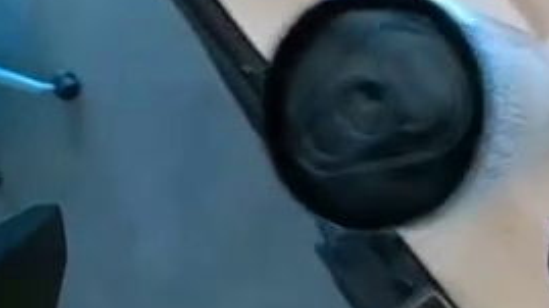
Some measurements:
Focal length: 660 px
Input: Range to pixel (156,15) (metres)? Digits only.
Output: 1.403
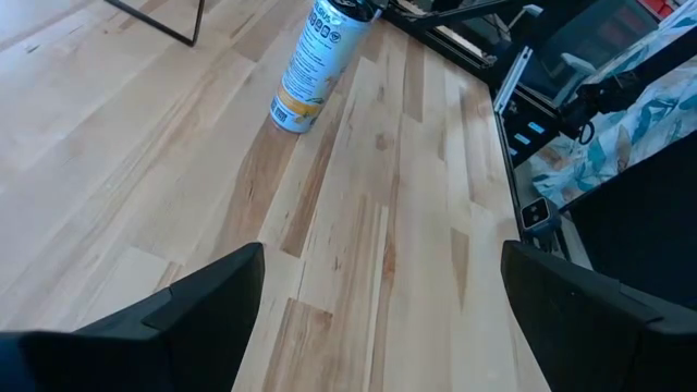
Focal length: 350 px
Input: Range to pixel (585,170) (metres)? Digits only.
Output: 2.090
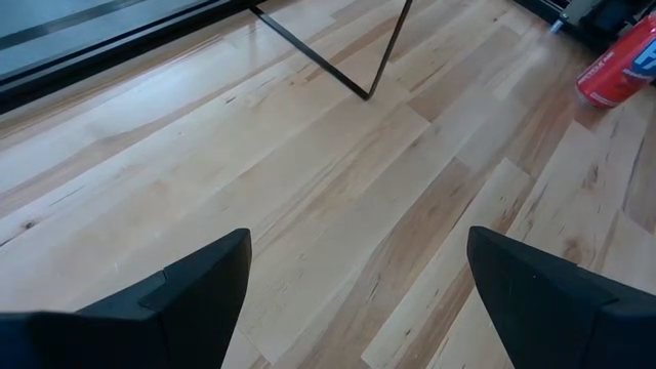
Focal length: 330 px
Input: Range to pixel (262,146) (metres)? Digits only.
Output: 0.326
